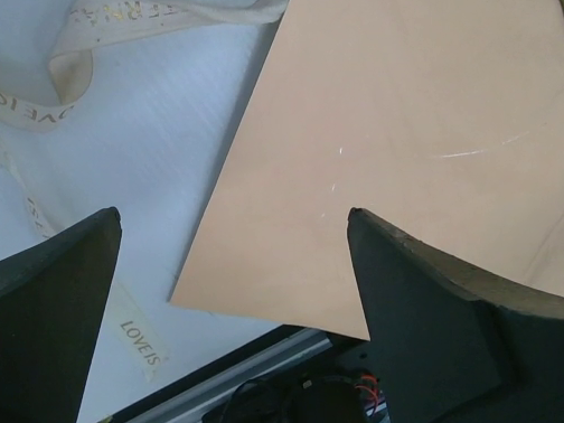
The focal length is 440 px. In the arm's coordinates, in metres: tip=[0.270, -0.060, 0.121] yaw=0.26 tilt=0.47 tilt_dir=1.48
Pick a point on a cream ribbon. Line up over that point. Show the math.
Cream ribbon: at (104, 19)
Going straight down, the gripper lands at: (201, 114)
Gap right in the picture ≈ -0.045 m
Gap up in the picture ≈ 0.053 m
Picture right, in the arm's axes = (cos(yaw), sin(yaw)) = (cos(0.26), sin(0.26)) = (0.966, 0.257)
Picture up, in the arm's axes = (-sin(yaw), cos(yaw)) = (-0.257, 0.966)
Move = gap right · picture right + gap up · picture up = -0.045 · (0.966, 0.257) + 0.053 · (-0.257, 0.966) = (-0.057, 0.040) m
New position = tip + move = (0.270, -0.060) + (-0.057, 0.040) = (0.213, -0.020) m
Length of the move = √((-0.057)² + 0.040²) = 0.070 m
Lined up already (within 0.02 m)? 0.070 ≥ 0.02, so no
